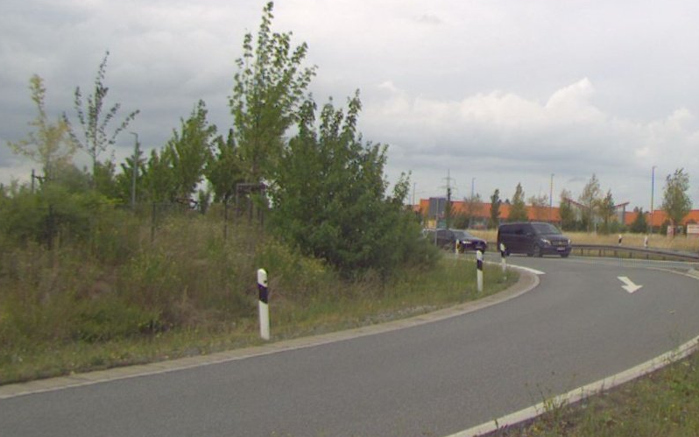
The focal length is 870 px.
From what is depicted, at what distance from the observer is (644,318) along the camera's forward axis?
1350 cm

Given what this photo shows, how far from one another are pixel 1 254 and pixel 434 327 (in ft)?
25.5

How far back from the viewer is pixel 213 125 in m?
41.0

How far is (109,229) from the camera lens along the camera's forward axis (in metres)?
17.3

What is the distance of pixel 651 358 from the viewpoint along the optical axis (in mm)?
9088

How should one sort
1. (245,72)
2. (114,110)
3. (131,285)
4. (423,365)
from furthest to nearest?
(114,110), (245,72), (131,285), (423,365)

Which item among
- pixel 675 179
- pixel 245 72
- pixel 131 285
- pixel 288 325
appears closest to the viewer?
pixel 288 325

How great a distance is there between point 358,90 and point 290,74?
73.9 inches

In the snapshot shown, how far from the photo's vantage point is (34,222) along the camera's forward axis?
57.2 ft

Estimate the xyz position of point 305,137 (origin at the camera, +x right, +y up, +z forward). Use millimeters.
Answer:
(-1155, 2089, 23676)

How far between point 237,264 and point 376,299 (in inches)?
120

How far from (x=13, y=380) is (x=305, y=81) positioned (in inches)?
625

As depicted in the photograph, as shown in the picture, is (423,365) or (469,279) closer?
(423,365)

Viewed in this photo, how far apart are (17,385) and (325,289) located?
11.3 metres

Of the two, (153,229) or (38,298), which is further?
(153,229)

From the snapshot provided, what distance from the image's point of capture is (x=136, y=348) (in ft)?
38.8

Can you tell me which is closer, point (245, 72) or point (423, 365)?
point (423, 365)

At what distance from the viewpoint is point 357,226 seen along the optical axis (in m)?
23.4

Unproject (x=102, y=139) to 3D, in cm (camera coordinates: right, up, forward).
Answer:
(-894, 277, 3264)

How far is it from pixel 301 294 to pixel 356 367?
9683mm

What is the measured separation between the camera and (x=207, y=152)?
41233 millimetres

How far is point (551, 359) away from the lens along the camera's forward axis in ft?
31.0

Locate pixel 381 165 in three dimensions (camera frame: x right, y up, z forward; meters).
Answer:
(0.98, 1.51, 25.55)
